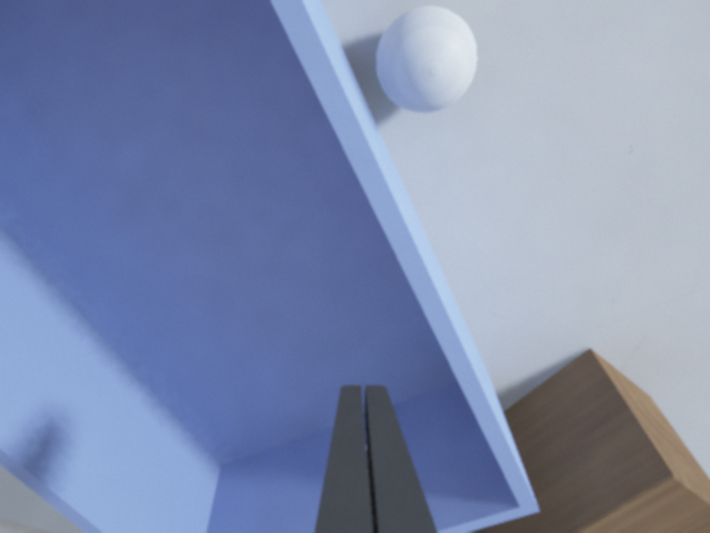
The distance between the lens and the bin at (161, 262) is 9.6in.
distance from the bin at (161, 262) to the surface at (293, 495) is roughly 5.5in
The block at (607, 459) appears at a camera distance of 9.4in.
